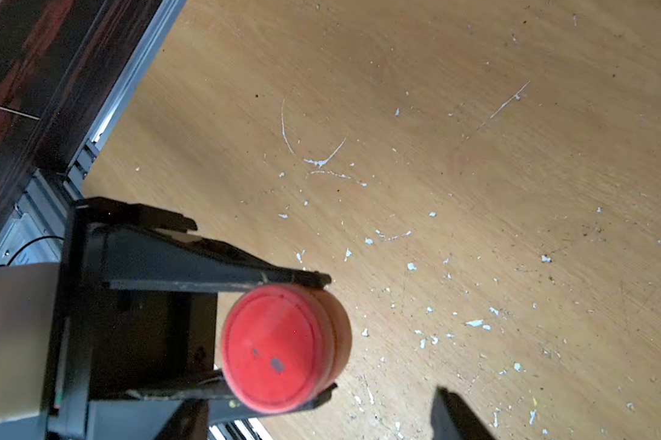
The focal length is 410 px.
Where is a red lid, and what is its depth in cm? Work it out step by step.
Pixel: (275, 334)
Opposite edges: (221, 349), (333, 349)
Size in the image = 333 - 221 = 112 px
Actual size ≈ 3.3 cm
Distance from the camera = focal length · actual size / size in the image = 410 · 3.3 / 112 = 12.1 cm
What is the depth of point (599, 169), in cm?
34.4
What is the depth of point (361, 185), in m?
0.433
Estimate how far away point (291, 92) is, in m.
0.486
